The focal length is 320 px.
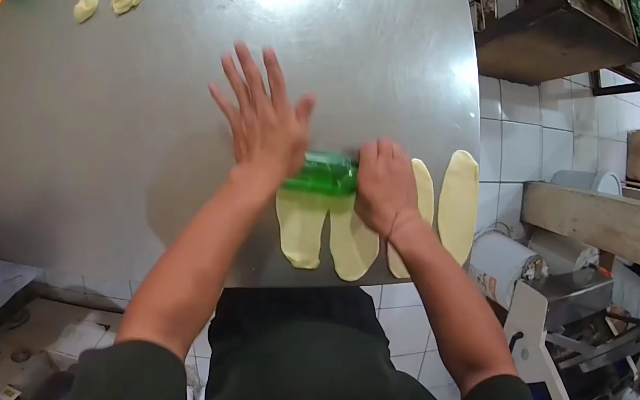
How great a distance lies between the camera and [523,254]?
1.153m

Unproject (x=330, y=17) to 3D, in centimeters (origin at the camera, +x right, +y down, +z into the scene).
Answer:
(2.3, -28.7, 45.5)

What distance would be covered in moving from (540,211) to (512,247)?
37.2cm

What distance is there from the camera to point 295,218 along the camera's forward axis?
495mm

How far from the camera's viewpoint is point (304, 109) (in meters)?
0.402

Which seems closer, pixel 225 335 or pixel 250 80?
pixel 250 80

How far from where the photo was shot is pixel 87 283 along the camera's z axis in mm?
985

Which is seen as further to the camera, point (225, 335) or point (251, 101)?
point (225, 335)

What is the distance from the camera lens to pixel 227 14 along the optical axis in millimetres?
437

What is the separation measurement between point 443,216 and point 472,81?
238mm

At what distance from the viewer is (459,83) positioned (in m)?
0.491

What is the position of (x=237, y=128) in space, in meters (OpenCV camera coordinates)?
(-0.102, -0.090, 0.390)

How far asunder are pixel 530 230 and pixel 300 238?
152.6 centimetres

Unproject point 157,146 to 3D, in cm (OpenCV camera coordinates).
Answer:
(-26.1, -8.5, 47.2)

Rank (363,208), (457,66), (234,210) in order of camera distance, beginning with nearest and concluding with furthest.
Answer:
(234,210), (363,208), (457,66)

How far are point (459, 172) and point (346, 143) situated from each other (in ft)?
0.667

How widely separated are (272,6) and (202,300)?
0.437 meters

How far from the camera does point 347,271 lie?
0.521m

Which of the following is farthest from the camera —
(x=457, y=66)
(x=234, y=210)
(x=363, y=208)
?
(x=457, y=66)

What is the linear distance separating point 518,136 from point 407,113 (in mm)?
1284

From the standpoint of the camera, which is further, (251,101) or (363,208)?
(363,208)

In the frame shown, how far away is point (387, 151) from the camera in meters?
0.442

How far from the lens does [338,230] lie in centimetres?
50.9
